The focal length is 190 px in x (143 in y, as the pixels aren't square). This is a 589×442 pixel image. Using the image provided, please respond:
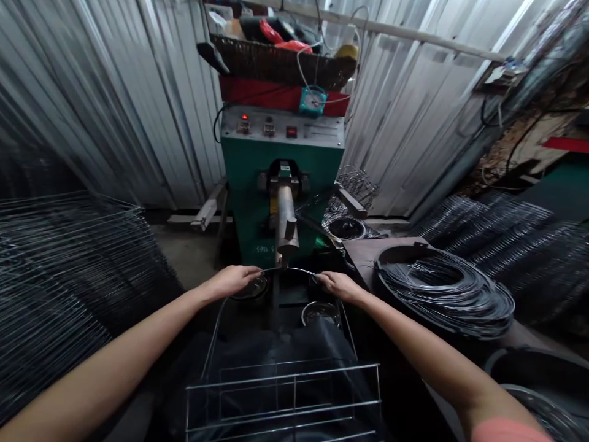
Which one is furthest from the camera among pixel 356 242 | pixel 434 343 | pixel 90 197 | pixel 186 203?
pixel 186 203

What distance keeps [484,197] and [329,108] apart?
1.551 meters

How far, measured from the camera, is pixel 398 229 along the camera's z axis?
1.820 m

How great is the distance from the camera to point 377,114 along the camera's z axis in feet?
3.431

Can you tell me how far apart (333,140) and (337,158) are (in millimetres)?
67

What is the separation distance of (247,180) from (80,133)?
106.5 centimetres

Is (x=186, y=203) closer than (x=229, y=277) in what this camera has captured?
No

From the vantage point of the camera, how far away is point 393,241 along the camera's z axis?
93.6cm

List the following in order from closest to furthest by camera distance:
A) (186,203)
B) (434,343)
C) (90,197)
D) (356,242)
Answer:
(434,343) < (90,197) < (356,242) < (186,203)

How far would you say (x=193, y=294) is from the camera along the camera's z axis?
12.48 inches

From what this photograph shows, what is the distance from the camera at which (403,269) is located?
0.689 metres

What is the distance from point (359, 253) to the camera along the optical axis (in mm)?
815

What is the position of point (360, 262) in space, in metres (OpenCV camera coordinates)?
(0.269, 0.223, 0.758)

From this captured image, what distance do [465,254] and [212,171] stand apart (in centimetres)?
182.1

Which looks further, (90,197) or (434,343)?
(90,197)

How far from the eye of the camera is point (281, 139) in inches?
22.02

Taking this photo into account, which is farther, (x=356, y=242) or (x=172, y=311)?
(x=356, y=242)

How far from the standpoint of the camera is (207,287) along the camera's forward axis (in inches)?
12.96

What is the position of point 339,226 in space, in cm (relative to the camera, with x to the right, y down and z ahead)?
(31.5, 4.9, 133.0)

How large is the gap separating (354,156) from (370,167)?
0.165 meters

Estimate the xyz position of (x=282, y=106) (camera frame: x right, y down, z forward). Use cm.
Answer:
(-3.1, -43.2, 57.1)

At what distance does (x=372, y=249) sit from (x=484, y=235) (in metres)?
0.990

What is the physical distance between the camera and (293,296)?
1081 millimetres
